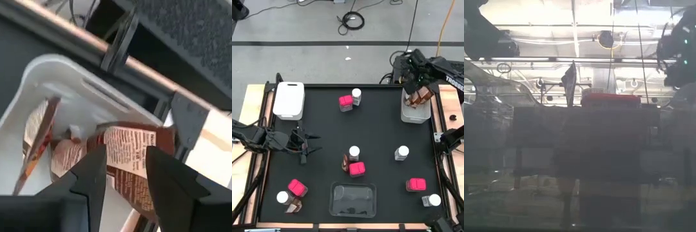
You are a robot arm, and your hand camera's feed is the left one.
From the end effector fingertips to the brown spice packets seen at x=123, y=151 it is 0.078 meters.
